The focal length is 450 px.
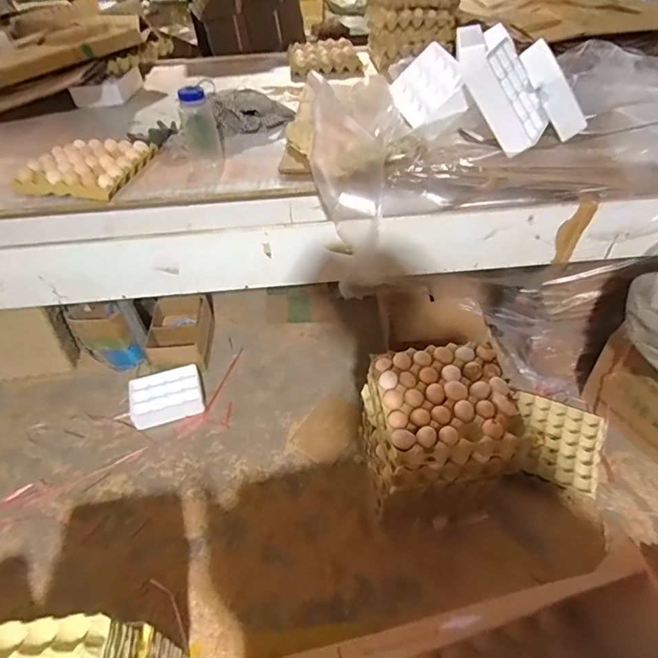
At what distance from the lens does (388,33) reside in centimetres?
171.7

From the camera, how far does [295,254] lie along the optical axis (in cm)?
118.9

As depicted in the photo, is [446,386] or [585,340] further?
[585,340]

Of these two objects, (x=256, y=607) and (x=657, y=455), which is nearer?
(x=256, y=607)

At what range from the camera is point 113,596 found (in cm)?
114.0

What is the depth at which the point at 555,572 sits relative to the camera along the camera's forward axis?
1179mm

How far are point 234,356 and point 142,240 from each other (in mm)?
753

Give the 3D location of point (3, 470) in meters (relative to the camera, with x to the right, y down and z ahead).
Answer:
(-1.039, 0.452, 1.460)

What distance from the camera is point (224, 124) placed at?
1.398 metres

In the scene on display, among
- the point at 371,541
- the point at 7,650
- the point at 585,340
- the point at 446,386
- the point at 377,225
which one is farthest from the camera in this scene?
the point at 585,340

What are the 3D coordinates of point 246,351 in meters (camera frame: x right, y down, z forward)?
(-0.335, 0.092, 1.850)

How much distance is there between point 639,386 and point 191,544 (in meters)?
1.332

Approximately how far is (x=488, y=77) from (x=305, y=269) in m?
0.629

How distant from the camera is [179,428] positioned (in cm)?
155.6

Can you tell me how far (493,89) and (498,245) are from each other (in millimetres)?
367

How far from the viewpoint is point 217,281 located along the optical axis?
1.227m

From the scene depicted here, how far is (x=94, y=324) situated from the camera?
65.16 inches

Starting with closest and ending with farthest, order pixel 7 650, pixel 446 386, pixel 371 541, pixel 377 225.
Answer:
pixel 7 650
pixel 446 386
pixel 377 225
pixel 371 541

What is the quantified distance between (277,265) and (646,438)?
1.211 m

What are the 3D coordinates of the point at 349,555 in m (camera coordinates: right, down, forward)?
(0.058, 0.634, 1.247)

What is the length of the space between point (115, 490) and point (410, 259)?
1.124 m

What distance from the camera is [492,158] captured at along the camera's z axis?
1.152 metres

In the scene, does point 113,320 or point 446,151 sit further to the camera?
point 113,320
